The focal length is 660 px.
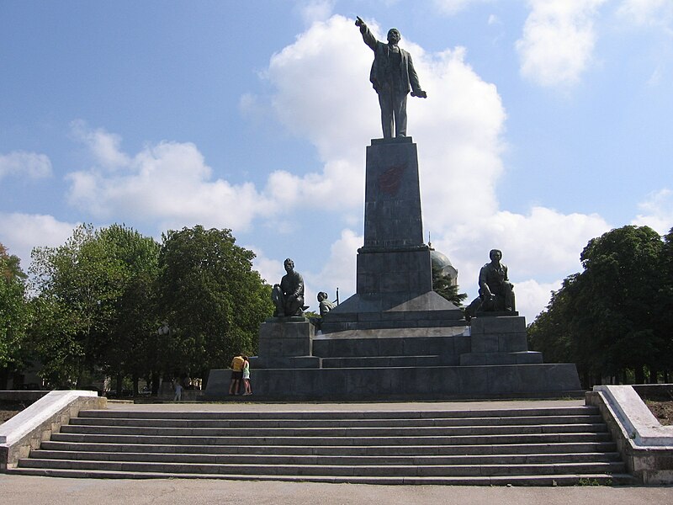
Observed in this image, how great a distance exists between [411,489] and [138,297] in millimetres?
35326

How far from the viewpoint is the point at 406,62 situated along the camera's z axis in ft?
77.2

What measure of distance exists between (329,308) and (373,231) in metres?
3.19

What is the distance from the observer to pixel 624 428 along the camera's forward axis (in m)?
10.0

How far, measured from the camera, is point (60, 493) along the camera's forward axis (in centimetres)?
919

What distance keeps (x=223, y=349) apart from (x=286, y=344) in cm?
2131

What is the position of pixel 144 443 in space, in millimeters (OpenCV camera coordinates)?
(-3365, 3350, 11562)

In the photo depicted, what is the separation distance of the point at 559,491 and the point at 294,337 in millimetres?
10613

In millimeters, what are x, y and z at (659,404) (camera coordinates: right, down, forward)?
(5941, 2789, 12133)

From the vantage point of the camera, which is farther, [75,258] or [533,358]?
[75,258]

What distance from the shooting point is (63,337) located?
37.3 meters

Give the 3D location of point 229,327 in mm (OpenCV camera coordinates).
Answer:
(-6353, 4460, 39125)

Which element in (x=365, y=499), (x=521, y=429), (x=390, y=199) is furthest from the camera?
(x=390, y=199)

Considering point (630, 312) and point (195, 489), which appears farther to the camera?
point (630, 312)

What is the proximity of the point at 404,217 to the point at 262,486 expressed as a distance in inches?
542

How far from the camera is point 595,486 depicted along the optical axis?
919 cm

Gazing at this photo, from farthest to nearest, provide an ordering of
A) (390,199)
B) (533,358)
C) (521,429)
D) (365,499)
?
(390,199) → (533,358) → (521,429) → (365,499)

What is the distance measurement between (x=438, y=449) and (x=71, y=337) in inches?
1278

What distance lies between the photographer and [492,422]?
11.1 m

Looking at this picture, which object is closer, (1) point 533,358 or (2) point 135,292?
(1) point 533,358

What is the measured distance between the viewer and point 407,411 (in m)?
11.7

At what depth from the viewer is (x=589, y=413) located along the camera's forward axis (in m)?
11.4

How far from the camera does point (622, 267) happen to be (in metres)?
36.9
